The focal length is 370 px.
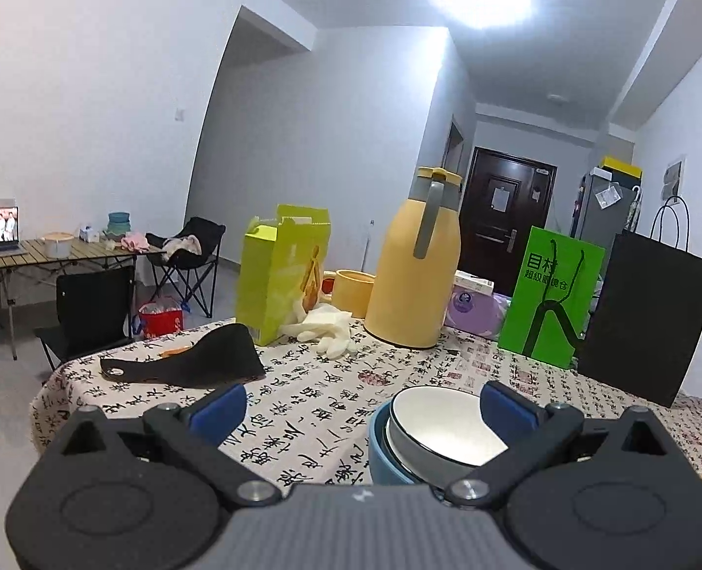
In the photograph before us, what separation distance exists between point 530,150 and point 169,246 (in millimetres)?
4745

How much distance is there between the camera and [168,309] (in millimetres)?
1993

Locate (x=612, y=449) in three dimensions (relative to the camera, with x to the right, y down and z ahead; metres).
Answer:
(0.062, 0.039, 0.064)

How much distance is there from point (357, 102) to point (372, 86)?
0.216 m

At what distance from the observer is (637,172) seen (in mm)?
2635

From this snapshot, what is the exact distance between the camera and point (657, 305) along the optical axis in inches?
23.08

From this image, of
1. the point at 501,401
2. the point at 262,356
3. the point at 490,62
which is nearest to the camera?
the point at 501,401

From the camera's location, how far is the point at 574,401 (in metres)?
0.547

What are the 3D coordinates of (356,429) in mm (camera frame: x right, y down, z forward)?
(6, 156, 376)

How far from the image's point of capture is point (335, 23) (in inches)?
123.42

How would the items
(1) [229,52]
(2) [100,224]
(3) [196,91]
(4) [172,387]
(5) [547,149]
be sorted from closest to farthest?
(4) [172,387] < (2) [100,224] < (3) [196,91] < (1) [229,52] < (5) [547,149]

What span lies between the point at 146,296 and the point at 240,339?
7.606ft

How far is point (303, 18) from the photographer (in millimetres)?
3077

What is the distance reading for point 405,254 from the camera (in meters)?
0.632

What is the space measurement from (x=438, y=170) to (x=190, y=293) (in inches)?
96.53

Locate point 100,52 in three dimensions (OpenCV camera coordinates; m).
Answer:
(-1.623, -1.502, 1.572)

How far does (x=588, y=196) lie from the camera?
2818 mm

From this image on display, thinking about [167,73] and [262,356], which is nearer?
[262,356]

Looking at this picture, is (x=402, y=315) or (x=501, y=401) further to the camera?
(x=402, y=315)

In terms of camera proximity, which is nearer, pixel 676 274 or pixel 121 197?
pixel 676 274

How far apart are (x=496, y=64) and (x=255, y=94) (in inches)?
105.28

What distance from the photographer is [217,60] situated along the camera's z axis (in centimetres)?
245.4

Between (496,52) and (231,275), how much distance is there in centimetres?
360.2
